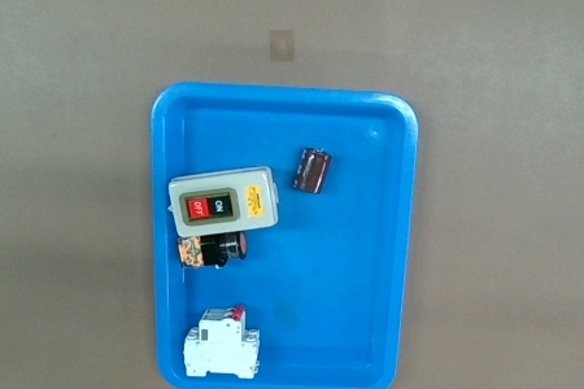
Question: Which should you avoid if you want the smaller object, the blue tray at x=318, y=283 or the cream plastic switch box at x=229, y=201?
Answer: The blue tray.

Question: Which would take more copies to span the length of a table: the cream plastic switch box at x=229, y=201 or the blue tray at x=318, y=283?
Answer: The cream plastic switch box.

